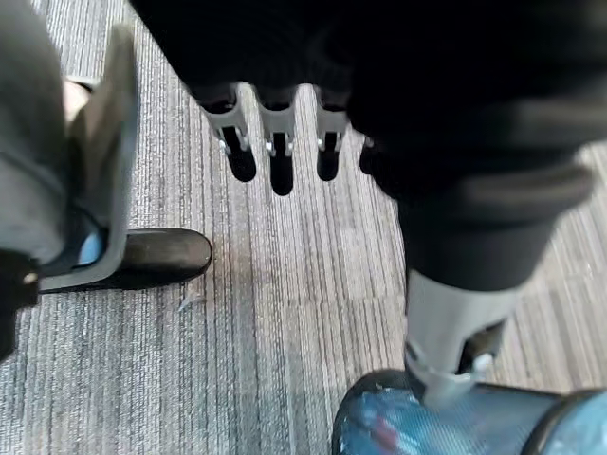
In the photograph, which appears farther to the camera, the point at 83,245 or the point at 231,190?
the point at 231,190

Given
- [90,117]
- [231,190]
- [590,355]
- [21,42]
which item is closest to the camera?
[21,42]

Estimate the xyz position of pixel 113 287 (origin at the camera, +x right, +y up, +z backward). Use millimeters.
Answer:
(-215, -57, -310)

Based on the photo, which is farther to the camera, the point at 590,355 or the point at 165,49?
the point at 590,355

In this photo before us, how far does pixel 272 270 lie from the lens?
0.374 metres

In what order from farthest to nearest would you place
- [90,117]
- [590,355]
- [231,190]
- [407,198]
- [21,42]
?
[590,355] → [231,190] → [90,117] → [21,42] → [407,198]

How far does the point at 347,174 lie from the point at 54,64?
0.378 meters

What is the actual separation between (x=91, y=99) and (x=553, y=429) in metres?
0.293

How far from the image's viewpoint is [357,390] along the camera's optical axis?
0.357 m

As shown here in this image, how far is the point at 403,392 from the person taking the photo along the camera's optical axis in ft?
1.011

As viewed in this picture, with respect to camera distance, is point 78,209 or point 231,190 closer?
point 78,209

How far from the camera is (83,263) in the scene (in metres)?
0.152

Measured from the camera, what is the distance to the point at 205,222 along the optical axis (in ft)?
1.198

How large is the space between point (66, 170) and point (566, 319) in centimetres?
74.6

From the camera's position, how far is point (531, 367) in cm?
47.8

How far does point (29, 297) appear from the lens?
12.2 cm

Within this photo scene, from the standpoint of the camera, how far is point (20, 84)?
9.6 centimetres

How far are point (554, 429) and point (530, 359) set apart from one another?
406mm

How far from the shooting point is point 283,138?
0.147 metres

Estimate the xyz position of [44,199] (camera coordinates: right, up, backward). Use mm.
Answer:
(-112, 15, -120)

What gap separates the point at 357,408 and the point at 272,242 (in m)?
0.222

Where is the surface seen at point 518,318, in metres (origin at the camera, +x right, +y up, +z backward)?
(0.354, -0.143, -0.497)

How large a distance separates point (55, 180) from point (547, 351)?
2.241 feet
